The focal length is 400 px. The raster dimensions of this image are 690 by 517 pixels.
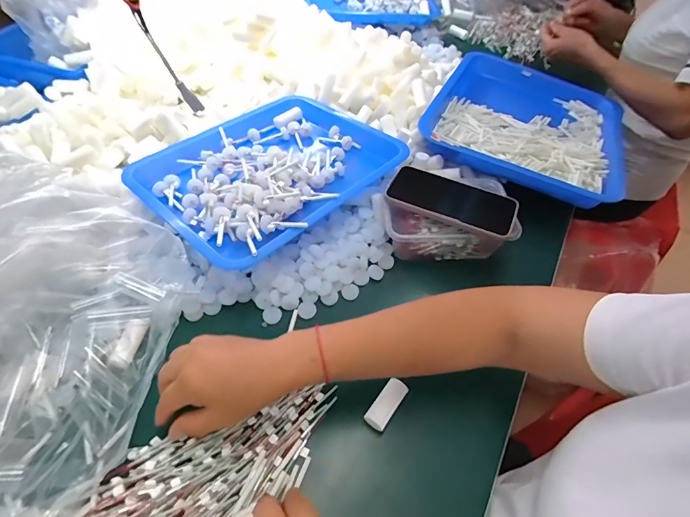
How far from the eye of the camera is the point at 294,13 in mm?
800

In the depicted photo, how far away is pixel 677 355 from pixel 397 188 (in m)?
0.395

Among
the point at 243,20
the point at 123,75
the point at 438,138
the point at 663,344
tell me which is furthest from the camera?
the point at 243,20

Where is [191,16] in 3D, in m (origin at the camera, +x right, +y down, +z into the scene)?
(-0.269, -0.424, 0.705)

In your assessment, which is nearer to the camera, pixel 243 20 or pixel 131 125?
pixel 131 125

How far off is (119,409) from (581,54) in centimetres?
103.6

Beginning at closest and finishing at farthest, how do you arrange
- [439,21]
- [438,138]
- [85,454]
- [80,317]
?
[85,454]
[80,317]
[438,138]
[439,21]

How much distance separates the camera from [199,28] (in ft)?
2.309

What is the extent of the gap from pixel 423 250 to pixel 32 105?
0.650 meters

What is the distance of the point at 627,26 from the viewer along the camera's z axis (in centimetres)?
102.9

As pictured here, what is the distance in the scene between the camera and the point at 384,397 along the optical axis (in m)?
0.405

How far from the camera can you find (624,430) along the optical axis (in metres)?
0.267

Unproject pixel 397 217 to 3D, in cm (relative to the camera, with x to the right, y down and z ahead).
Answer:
(6.9, -5.3, 52.2)

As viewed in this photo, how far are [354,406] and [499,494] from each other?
0.153 meters

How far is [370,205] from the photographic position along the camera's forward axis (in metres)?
0.558

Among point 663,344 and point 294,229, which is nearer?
point 663,344

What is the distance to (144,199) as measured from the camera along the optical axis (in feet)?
1.627

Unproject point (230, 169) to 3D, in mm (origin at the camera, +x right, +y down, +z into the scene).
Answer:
(-157, -123, 553)

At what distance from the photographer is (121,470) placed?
350mm

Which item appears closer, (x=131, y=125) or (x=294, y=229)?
(x=294, y=229)

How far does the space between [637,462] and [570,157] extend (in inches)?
19.33

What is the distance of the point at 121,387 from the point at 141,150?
38.2cm

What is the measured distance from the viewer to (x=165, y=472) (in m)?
0.352
